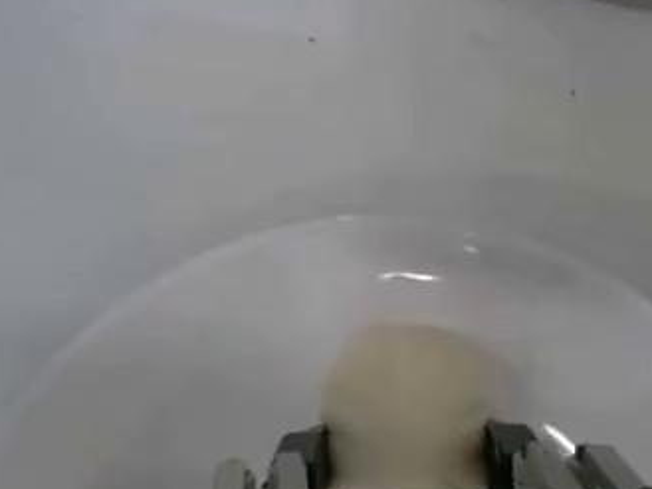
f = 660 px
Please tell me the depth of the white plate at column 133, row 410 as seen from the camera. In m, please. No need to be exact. 0.23 m
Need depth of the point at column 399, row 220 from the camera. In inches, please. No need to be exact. 9 in
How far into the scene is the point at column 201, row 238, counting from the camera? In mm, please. 262 mm
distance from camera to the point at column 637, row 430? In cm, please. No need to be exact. 23 cm
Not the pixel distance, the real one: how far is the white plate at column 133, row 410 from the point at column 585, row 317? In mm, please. 169 mm
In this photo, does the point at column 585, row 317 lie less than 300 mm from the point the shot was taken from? yep
